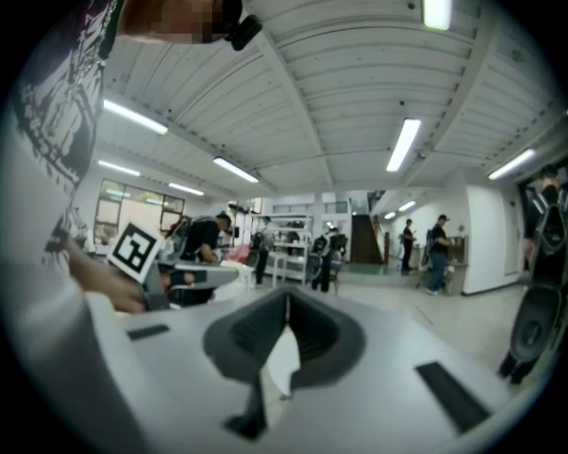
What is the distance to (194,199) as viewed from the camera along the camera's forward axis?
211.56 inches

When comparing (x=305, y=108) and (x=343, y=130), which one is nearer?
(x=305, y=108)

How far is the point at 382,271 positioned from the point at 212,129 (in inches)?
206.66

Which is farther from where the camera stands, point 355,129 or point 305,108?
point 355,129

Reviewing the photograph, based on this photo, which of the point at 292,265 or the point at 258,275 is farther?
the point at 292,265

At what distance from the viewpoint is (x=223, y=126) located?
174.3 centimetres

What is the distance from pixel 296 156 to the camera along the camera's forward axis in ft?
8.559

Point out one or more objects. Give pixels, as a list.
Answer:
- shelves (288,241)

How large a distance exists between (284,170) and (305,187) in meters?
1.020

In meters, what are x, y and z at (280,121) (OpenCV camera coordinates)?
(-0.122, -1.522, 1.689)

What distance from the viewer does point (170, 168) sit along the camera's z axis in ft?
9.546

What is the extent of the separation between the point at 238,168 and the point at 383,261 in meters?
5.631

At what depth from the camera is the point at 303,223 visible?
370.4cm

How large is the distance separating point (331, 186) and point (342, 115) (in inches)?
87.54

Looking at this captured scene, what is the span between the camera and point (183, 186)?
3664mm

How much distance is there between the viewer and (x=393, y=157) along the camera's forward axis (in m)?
1.551

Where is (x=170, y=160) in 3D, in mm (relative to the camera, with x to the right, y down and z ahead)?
(-2994, -1591, 2551)

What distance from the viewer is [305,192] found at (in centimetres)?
402.4
